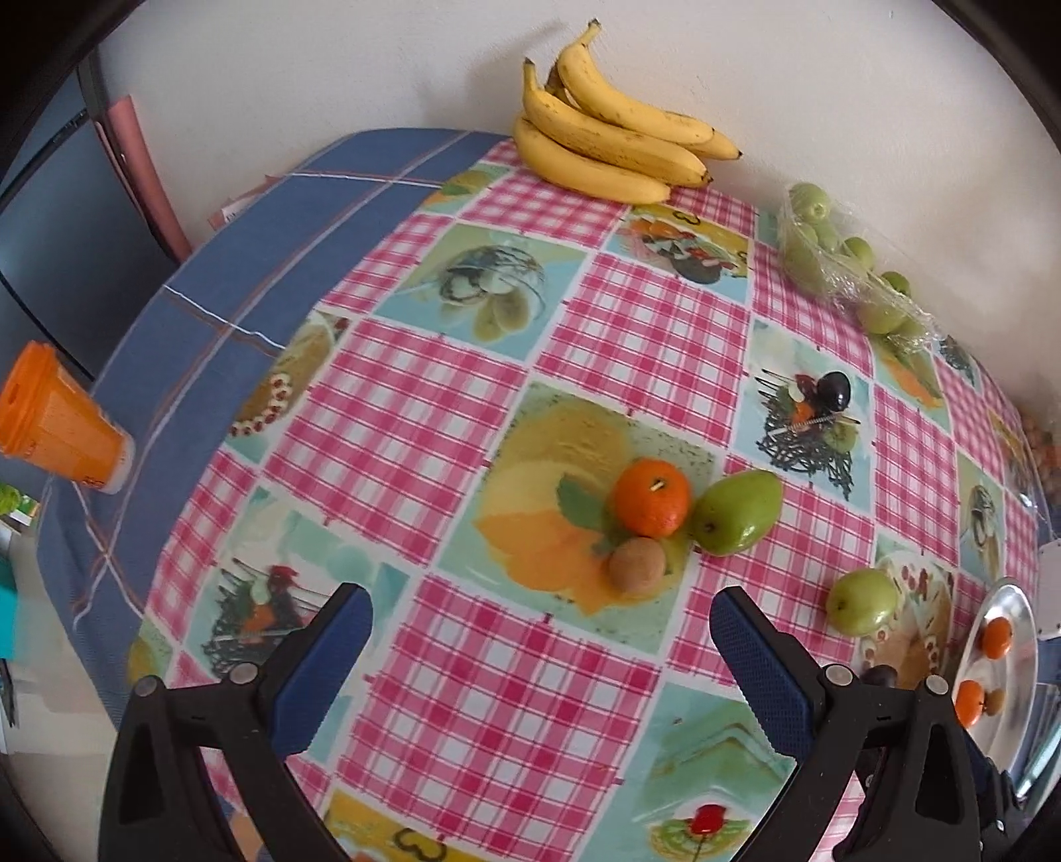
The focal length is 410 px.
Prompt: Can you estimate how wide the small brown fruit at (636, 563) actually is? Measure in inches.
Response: ~1.1 inches.

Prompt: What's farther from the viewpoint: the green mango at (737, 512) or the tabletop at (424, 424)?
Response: The tabletop.

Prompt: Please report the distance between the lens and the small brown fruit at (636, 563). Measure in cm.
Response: ~17.7 centimetres.

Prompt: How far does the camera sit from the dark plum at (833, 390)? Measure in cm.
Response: ~22.0 centimetres.

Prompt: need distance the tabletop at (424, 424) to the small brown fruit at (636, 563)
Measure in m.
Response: ~0.135 metres.

